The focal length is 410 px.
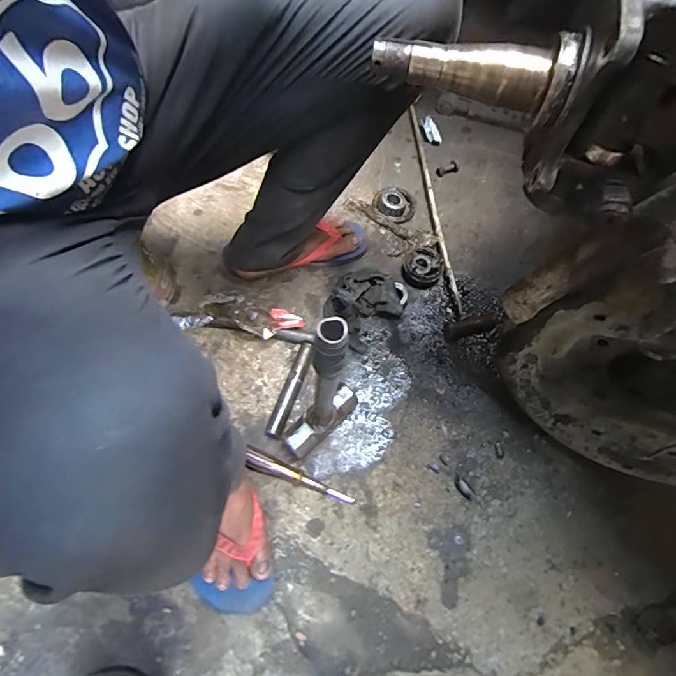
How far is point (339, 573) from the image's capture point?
22.54 inches

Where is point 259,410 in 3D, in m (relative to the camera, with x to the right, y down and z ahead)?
(-0.126, 0.116, 0.659)

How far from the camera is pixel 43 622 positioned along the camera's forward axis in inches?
21.10

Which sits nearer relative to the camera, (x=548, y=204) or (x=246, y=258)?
(x=548, y=204)

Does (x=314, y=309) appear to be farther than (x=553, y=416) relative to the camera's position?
Yes

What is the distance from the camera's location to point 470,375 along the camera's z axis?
2.289ft

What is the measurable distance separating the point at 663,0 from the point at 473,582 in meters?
0.632

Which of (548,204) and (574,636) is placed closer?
(548,204)

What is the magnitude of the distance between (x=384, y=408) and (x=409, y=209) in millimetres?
412

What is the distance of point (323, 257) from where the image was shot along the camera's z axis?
0.763m

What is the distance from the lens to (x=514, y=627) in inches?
21.61

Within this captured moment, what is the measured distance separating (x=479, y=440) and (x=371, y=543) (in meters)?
0.230

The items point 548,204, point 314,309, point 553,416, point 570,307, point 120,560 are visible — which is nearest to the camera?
point 120,560

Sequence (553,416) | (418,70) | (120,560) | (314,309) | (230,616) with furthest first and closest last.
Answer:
(314,309)
(553,416)
(230,616)
(418,70)
(120,560)

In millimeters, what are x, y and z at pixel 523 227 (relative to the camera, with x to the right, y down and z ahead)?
(369, -220, 815)

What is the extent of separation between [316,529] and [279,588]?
0.089 metres

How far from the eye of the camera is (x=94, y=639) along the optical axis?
53.0cm

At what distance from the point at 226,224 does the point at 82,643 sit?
0.686 m

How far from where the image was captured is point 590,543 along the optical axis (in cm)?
59.1

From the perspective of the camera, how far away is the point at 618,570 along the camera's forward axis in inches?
22.81

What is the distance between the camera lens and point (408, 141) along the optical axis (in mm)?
899

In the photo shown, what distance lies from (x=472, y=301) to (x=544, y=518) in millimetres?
369

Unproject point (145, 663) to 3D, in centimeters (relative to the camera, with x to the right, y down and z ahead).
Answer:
(-23.9, 40.5, 51.1)
